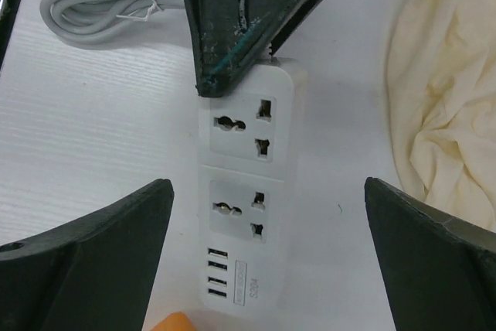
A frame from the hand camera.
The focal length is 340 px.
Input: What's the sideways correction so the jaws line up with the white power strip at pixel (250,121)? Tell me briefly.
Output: From here, 0.3 inches to the left.
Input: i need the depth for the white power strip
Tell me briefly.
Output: About 6.1 inches from the camera.
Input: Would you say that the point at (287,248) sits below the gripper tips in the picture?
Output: Yes.
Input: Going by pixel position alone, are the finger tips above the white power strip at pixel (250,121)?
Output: No.
